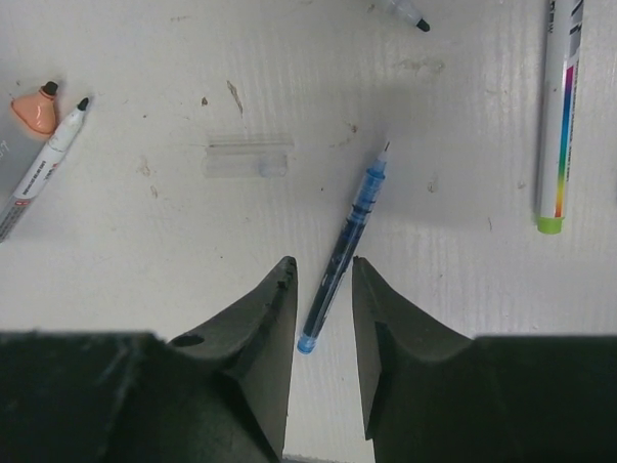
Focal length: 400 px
For the blue cap at pixel (305,344), the stationary target, which direction must the white pen at pixel (53,153) be moved horizontally in the image?
=> right
Moving the white pen at pixel (53,153) horizontally to reach the blue pen at pixel (364,202): right or left?
=> right
Which is it in the photo: is the blue cap at pixel (305,344) up or down from the white pen at pixel (53,153)?
=> down
Picture-wise, is the blue pen at pixel (364,202) up or down from the blue cap at pixel (305,344)?
=> up
Does a 8 cm forward stroke of the gripper leave the fingertips short of the blue pen at pixel (364,202)?
=> No.
